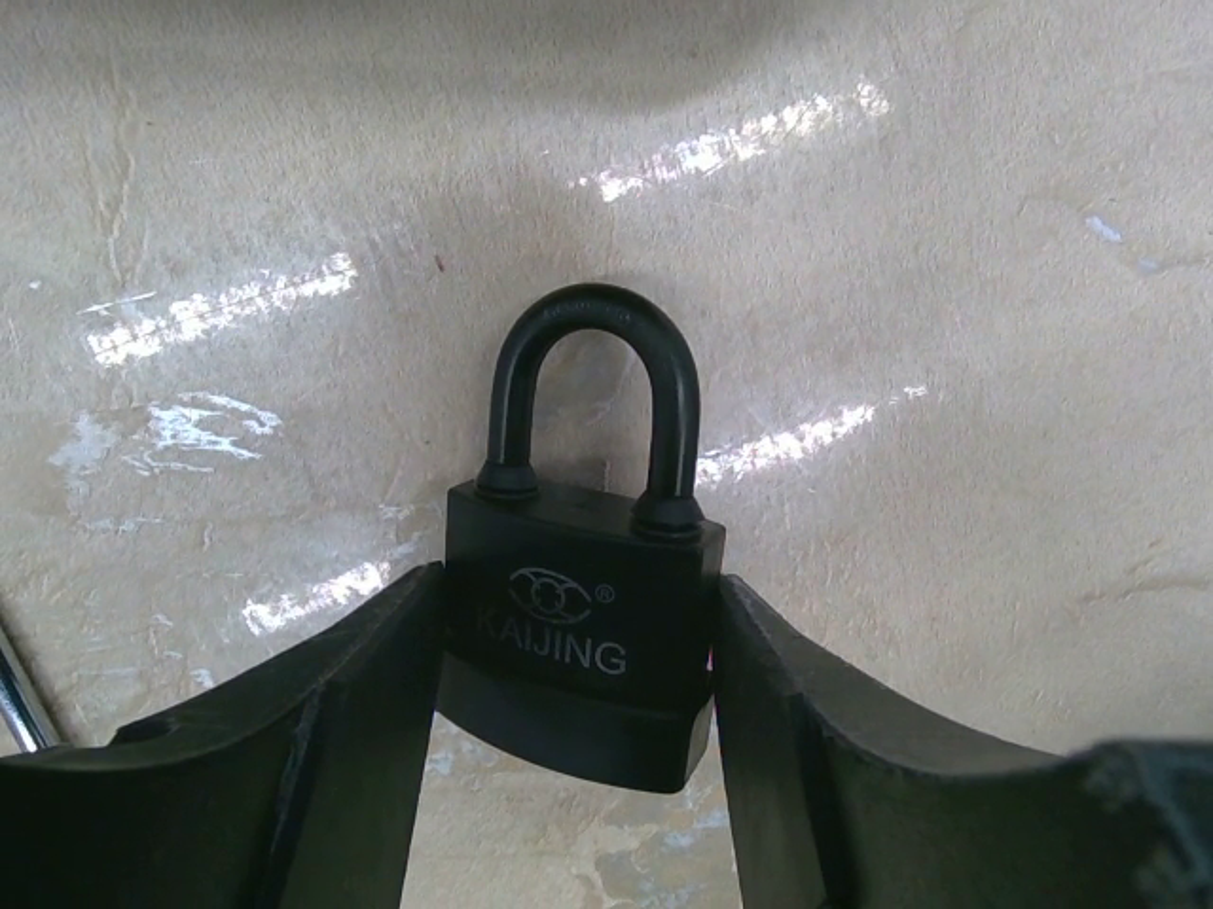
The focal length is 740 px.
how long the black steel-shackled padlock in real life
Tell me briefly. Roughly 8.8 centimetres.
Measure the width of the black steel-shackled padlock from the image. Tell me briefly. Just about 5.1 centimetres.
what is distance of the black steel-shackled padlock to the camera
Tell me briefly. About 12.9 centimetres.
